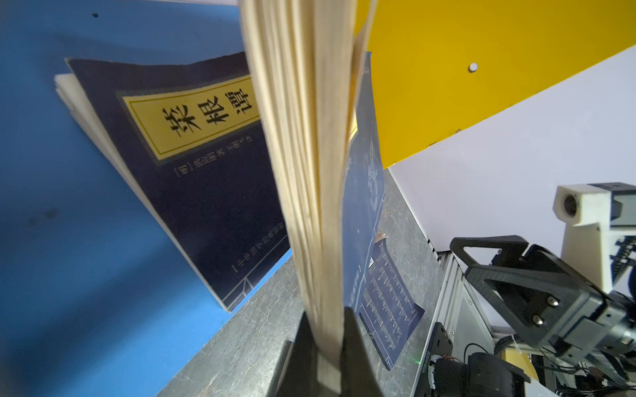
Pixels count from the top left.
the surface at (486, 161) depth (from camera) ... 488 mm
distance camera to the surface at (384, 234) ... 474 mm
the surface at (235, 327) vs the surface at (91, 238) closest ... the surface at (91, 238)
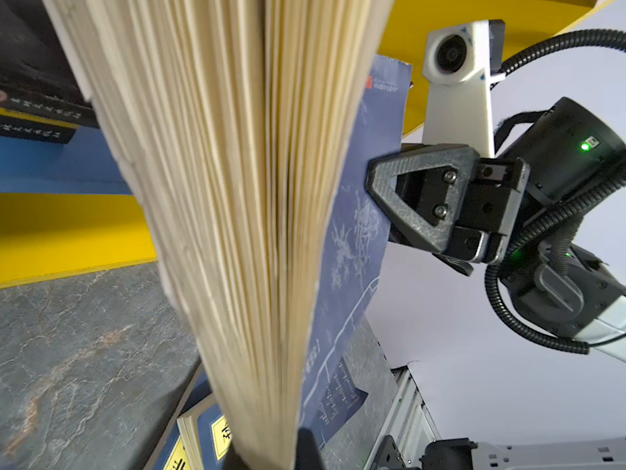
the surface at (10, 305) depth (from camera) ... 224 mm
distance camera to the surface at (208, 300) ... 68 mm
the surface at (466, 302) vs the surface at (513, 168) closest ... the surface at (513, 168)
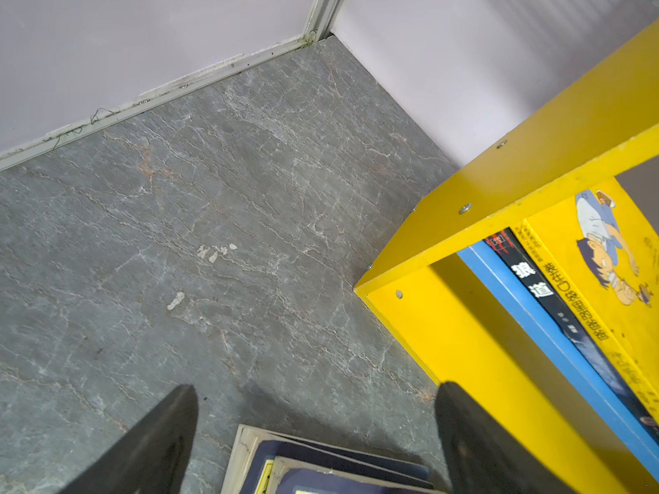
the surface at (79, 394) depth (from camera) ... 185 mm
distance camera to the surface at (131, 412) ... 194 mm
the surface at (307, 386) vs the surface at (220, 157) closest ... the surface at (307, 386)
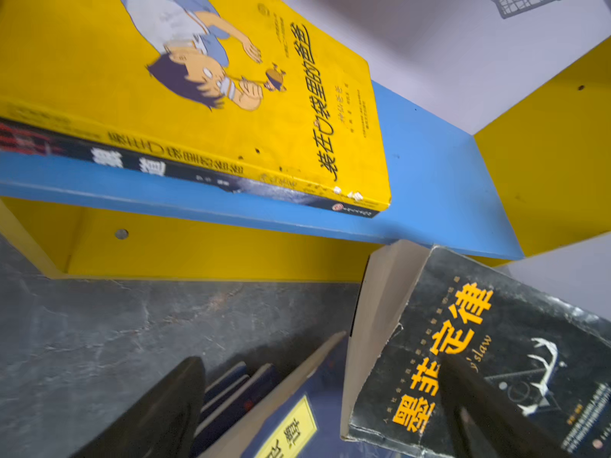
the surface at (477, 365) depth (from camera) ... 185 mm
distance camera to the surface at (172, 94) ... 131 mm
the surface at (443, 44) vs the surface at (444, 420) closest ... the surface at (444, 420)
